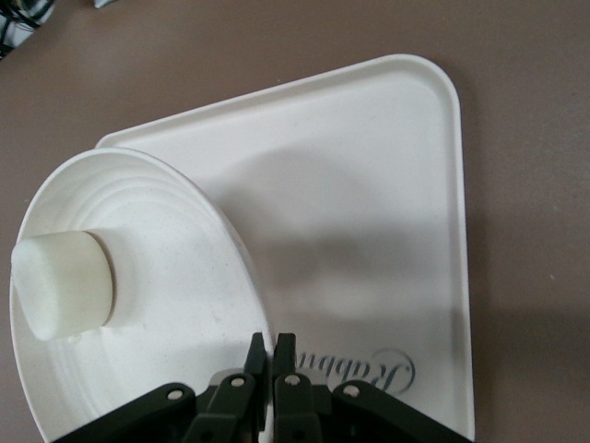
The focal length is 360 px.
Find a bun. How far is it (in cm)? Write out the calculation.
Pixel: (63, 284)
Edges: (48, 234), (80, 332)
Size in pixels = sqrt((80 - 48)^2 + (332 - 234)^2) = 103 px
Real size ≈ 6.2 cm
Depth = focal length * real size / size in pixels = 360 * 6.2 / 103 = 21.7 cm
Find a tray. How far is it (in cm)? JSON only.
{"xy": [370, 212], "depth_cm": 20.3}
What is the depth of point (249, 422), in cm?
10.6
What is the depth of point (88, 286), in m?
0.21
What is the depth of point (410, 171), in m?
0.19
